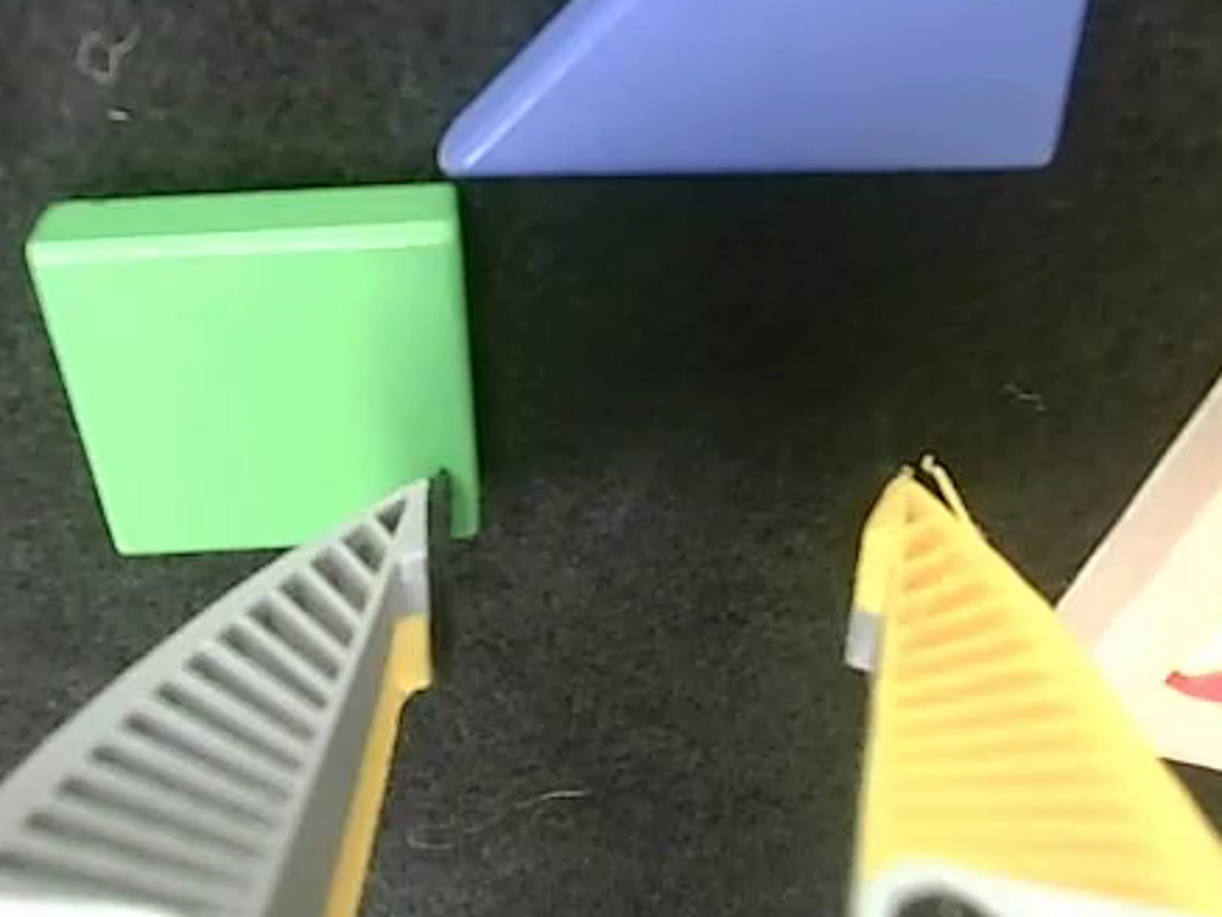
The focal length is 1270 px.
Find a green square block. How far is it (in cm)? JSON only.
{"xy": [264, 350], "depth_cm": 10.9}
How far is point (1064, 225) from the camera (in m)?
0.11
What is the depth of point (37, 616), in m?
0.14
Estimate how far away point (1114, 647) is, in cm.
13.7
